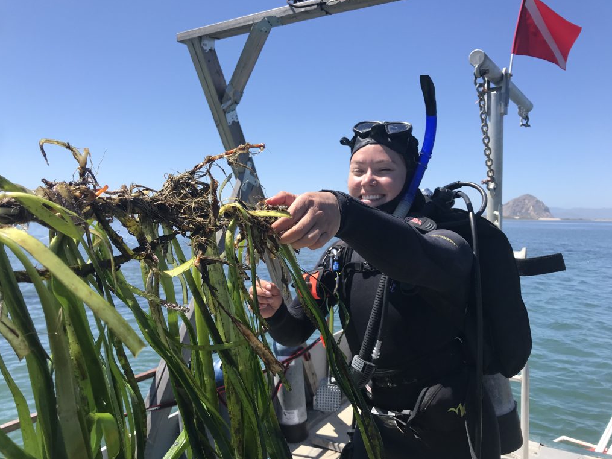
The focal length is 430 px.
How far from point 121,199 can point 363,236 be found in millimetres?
712

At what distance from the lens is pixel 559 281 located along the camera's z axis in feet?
71.7

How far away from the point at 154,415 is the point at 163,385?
18 cm

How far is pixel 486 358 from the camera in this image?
6.15 feet

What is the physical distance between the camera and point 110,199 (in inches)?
32.0

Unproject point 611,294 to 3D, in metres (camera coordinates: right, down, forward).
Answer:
(12.89, 2.75, 17.99)

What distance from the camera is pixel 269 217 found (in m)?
1.08

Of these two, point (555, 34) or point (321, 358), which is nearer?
point (555, 34)

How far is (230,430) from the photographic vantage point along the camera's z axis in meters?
0.87

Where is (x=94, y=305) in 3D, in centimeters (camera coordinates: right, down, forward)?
(-28, 10, 57)

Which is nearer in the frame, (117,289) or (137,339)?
(137,339)

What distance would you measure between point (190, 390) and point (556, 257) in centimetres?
231

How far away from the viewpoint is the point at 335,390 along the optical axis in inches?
104

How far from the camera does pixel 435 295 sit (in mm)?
1745

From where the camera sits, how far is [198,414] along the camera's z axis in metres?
0.83

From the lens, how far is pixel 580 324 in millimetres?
13003

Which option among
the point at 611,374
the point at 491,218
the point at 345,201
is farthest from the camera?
the point at 611,374

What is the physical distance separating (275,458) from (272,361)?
27 cm

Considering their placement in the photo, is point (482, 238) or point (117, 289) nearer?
point (117, 289)

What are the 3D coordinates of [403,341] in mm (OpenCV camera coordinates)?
(416, 475, 1816)

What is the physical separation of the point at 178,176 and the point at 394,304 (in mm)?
1186

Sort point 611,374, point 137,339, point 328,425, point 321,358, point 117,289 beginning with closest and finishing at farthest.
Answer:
point 137,339
point 117,289
point 328,425
point 321,358
point 611,374

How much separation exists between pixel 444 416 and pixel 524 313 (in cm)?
57
